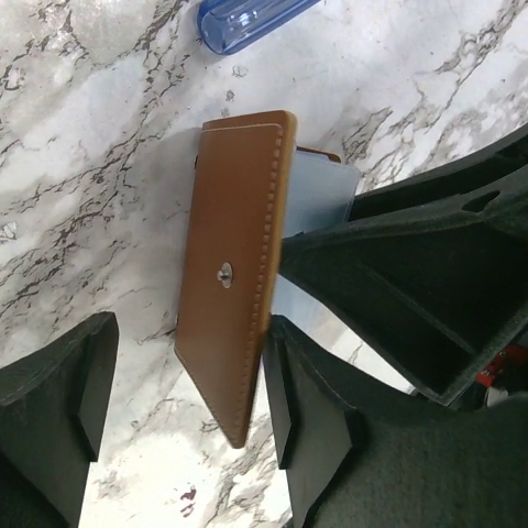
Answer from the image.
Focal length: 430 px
Gripper aimed at the card holder @ column 232, row 252, within 4 cm?
a) Yes
b) No
a)

If the gripper moves 1.1 cm in the direction it points, is it still short of the card holder @ column 232, row 252, or not?
a) No
b) Yes
b)

